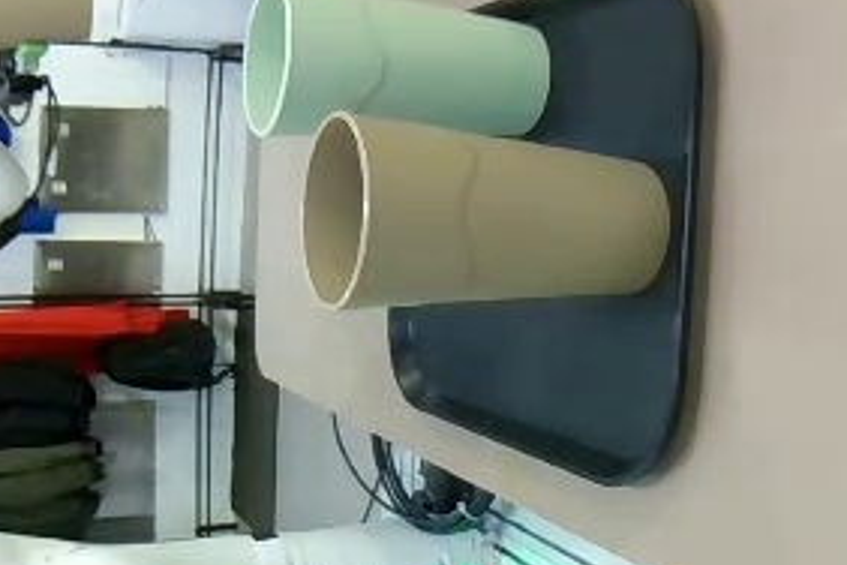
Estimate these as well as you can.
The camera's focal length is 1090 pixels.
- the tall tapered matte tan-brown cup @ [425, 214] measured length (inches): 6.7
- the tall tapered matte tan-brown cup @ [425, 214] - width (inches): 2.8
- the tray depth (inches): 23.2
